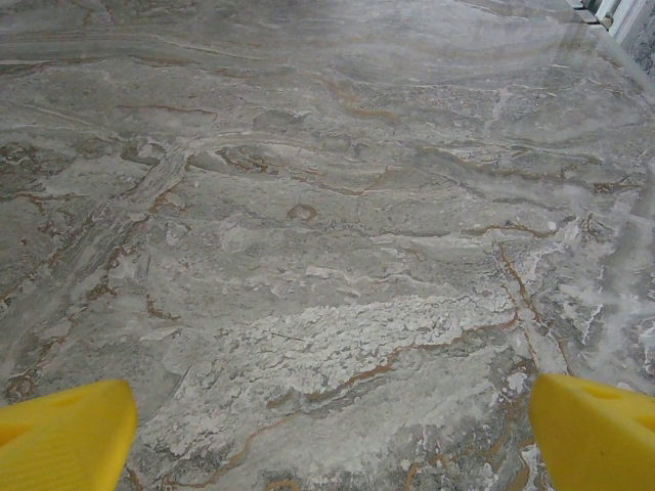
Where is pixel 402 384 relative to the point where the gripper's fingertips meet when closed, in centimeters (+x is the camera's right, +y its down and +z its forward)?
(2.7, 1.7, 5.8)

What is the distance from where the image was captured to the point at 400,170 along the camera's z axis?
0.22 meters

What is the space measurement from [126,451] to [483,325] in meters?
0.13

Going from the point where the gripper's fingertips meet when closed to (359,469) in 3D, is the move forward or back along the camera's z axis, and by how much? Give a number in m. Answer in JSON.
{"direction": "forward", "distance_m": 0.041}

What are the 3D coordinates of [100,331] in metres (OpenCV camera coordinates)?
(-0.094, 0.035, 0.164)

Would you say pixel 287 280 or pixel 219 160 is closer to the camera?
pixel 287 280

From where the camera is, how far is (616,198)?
0.21 meters

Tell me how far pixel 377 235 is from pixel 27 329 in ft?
0.51

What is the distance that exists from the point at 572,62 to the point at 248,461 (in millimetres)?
328

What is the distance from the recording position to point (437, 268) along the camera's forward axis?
0.18 metres

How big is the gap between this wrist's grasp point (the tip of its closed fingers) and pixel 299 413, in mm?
58

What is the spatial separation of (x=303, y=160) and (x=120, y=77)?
15.8 cm

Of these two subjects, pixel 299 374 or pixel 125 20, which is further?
pixel 125 20

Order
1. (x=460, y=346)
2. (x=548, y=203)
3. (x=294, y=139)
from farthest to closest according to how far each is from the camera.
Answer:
(x=294, y=139)
(x=548, y=203)
(x=460, y=346)

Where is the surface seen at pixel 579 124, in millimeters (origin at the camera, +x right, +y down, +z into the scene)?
(155, -75, 244)

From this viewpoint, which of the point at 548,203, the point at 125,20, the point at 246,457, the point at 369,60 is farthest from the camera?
the point at 125,20

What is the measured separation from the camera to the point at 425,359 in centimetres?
15.6

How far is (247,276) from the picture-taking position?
0.18 metres

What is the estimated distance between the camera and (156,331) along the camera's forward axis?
16.4 centimetres

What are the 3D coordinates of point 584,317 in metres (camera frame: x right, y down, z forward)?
(0.108, 0.030, 0.167)

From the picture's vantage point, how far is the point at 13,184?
0.704 ft

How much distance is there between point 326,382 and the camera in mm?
151

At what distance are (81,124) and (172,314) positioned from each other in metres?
0.16

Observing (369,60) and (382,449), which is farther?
(369,60)

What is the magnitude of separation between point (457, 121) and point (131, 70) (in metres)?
0.23

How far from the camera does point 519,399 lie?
147 millimetres

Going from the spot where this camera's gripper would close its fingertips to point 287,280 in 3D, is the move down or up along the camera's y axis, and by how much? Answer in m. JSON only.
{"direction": "up", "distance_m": 0.020}
